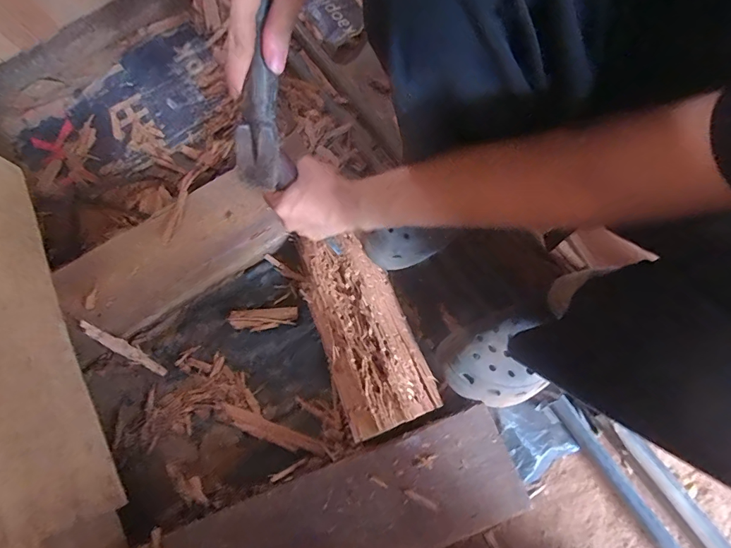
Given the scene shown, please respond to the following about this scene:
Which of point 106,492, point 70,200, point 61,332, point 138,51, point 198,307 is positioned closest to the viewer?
point 106,492

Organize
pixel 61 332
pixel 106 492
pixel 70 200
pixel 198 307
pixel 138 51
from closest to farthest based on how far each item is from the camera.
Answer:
1. pixel 106 492
2. pixel 61 332
3. pixel 198 307
4. pixel 70 200
5. pixel 138 51

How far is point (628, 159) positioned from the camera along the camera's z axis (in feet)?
0.74

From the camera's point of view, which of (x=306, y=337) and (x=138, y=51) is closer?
(x=306, y=337)

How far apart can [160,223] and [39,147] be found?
35.6 centimetres

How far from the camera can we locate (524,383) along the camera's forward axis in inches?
18.32

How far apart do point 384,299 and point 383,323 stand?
0.115 feet

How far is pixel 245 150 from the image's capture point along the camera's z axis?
0.960ft

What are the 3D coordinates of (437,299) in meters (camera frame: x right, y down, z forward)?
(0.100, 0.035, 0.568)

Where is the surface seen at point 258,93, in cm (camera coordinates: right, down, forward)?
(-8.3, -14.0, 32.0)

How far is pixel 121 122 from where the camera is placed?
0.72 meters

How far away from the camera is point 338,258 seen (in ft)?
1.78

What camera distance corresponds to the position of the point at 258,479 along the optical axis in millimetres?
520

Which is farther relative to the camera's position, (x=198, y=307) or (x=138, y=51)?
(x=138, y=51)

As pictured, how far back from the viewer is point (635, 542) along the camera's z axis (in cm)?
49.8

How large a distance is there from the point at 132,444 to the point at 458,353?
0.44 metres

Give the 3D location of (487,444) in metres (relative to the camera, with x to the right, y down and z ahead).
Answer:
(0.134, 0.186, 0.450)

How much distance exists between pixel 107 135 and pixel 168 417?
498mm

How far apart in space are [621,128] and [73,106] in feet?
2.80

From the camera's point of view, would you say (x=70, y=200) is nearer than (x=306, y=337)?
No

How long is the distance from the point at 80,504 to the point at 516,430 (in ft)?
1.58

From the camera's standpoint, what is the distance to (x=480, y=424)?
0.46 m

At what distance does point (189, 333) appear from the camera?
58.2 centimetres
